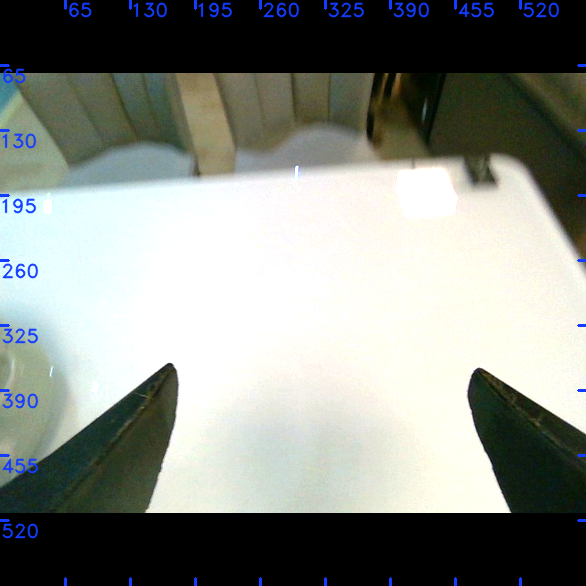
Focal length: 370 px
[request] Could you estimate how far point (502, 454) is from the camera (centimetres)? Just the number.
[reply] 8.6
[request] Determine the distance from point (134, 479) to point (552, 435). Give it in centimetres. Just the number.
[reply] 8.7
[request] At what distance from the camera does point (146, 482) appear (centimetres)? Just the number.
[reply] 8.3
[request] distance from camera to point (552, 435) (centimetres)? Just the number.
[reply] 7.2
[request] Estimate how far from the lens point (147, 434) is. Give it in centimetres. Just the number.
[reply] 8.1
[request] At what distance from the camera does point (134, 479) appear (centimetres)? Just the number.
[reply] 7.7
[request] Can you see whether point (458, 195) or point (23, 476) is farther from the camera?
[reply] point (458, 195)
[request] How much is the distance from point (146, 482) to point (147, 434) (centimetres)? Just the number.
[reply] 1.2
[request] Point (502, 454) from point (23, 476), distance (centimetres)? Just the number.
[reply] 9.9
